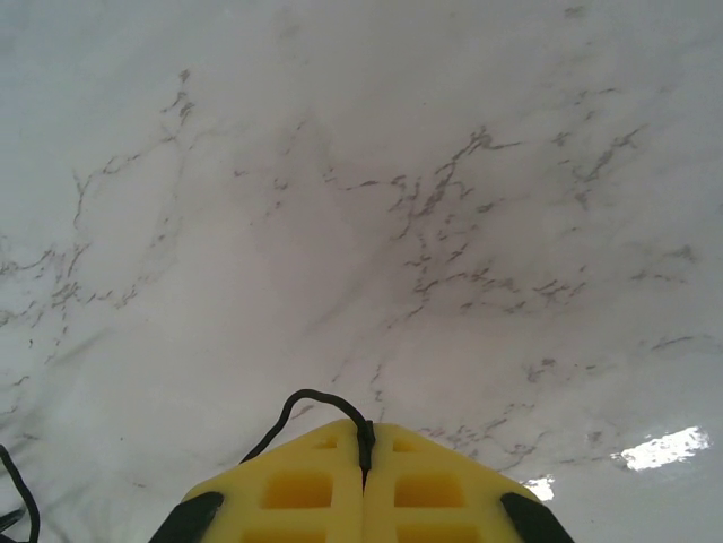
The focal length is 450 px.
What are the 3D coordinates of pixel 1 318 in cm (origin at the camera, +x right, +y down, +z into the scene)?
(-13.5, 1.6, 16.6)

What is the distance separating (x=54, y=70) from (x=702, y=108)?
7.54 inches

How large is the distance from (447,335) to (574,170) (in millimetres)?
53

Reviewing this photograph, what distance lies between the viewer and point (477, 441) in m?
0.121

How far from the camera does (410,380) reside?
0.411 ft

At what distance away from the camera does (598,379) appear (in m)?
0.112

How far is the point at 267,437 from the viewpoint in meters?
0.139

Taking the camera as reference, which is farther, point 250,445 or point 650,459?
point 250,445

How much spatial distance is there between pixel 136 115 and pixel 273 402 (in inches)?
4.00

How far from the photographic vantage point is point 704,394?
106mm

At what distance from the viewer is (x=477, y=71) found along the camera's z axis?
114mm

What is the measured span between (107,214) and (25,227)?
0.038 m

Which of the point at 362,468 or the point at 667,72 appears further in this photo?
the point at 667,72

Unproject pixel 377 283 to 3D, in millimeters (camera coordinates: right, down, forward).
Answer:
(5, 2, 126)

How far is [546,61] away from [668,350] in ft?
0.251

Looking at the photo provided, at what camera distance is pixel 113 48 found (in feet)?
0.471

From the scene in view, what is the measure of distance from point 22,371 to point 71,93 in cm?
10.3

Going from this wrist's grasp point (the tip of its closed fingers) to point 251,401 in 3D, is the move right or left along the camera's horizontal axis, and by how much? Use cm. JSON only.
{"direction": "left", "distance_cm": 3.5}

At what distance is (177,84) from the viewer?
13.8 centimetres

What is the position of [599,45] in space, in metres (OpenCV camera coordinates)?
(0.057, -0.055, 0.106)

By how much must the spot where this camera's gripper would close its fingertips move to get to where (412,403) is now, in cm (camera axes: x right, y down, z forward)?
(1.4, 0.1, 3.2)

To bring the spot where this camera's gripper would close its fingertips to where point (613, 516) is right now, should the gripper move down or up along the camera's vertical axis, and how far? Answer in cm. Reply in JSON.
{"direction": "down", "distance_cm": 2.6}

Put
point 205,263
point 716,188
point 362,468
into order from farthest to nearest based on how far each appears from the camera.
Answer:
1. point 205,263
2. point 716,188
3. point 362,468

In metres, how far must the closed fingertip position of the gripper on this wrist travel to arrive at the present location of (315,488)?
0.022

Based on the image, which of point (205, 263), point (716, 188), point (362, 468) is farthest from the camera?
point (205, 263)

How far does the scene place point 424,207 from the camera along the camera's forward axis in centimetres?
12.1
